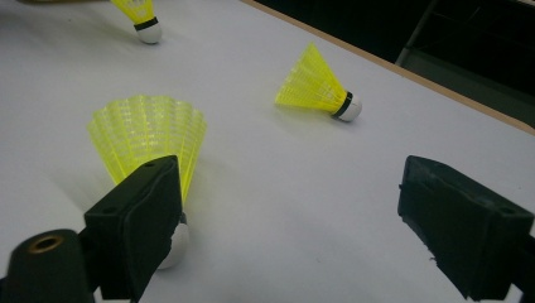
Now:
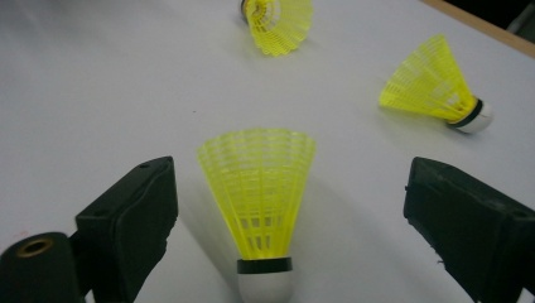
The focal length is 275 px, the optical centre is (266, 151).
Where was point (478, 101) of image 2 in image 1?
[348, 93]
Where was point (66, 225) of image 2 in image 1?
out of view
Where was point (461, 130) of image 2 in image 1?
[342, 119]
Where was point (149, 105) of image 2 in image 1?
[46, 107]
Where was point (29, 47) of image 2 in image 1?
out of view
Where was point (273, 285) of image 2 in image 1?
hidden
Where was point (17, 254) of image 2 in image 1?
on the gripper
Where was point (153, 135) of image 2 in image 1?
[48, 132]
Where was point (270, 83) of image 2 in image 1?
[176, 89]
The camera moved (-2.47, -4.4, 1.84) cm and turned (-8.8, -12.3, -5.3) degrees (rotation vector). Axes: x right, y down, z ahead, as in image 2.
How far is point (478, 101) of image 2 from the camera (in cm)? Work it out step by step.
In image 1: (348, 93)
Lens distortion: small
With the camera's turn undone = (348, 93) rotated by (8.8, 12.3, 5.3) degrees = (432, 51)
Parallax in y = 51 - 101 = -50 px
Pixels from centre = 51 - 151 = -100 px
Depth = (focal length · move down - pixels from centre · move ahead) / parallax = (275 · (-4.4) - (-100) · 1.84) / (-50) = (-1210 - (-184)) / (-50) = -1026 / (-50) = 20.5 cm
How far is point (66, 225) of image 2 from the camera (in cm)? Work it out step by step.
In image 1: out of view, so can't triangulate
Estimated depth ≈ 14.8 cm
